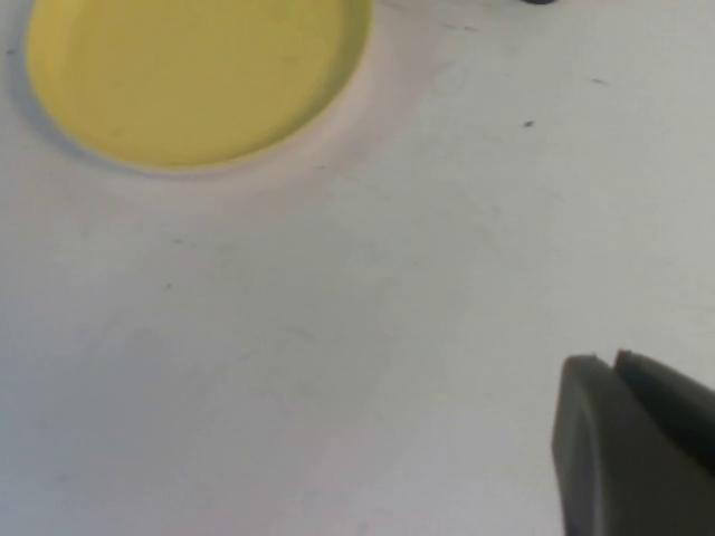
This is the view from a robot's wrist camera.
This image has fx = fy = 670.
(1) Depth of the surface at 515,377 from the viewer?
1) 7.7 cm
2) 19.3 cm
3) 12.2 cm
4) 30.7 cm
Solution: 4
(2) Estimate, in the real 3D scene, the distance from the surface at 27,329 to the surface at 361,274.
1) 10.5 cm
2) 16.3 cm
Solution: 2
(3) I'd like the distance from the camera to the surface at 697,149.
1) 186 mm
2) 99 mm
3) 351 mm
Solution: 3
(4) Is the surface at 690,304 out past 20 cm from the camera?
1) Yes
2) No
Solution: 1
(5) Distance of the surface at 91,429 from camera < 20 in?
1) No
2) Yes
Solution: 2
